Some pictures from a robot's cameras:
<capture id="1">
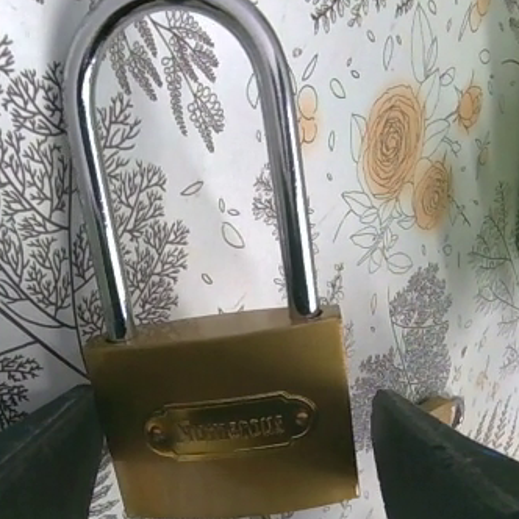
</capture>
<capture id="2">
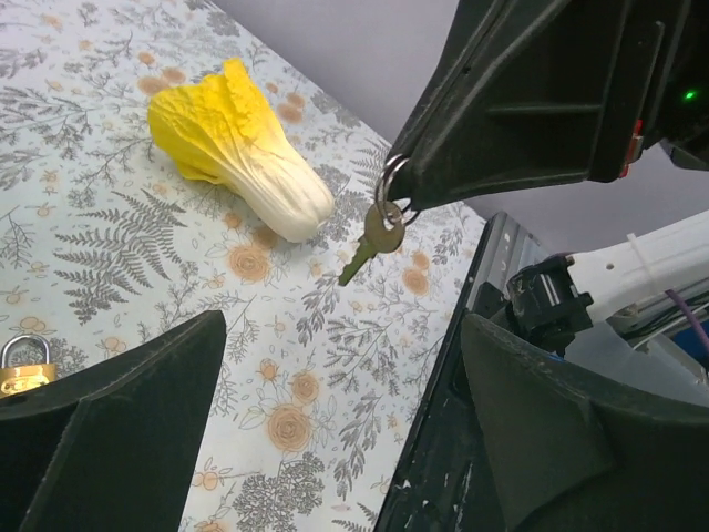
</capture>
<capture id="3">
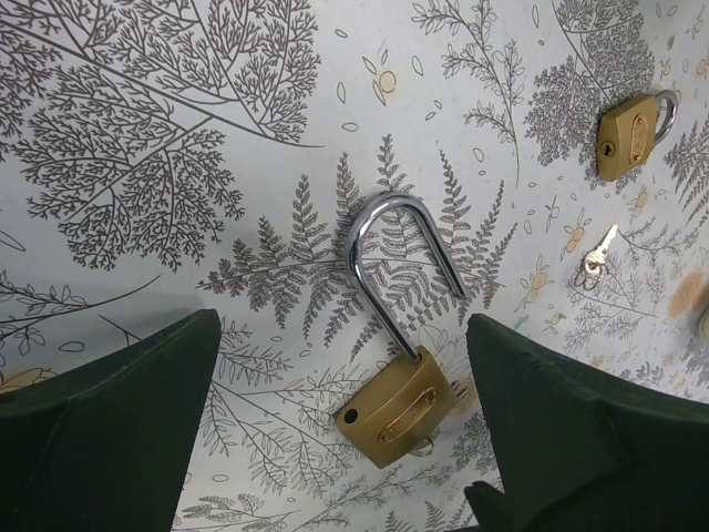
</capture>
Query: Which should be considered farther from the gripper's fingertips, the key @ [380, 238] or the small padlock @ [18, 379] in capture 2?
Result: The small padlock.
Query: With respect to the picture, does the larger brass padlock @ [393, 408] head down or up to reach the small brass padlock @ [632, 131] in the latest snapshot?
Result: Up.
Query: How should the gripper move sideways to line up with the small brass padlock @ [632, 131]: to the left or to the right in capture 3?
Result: Right.
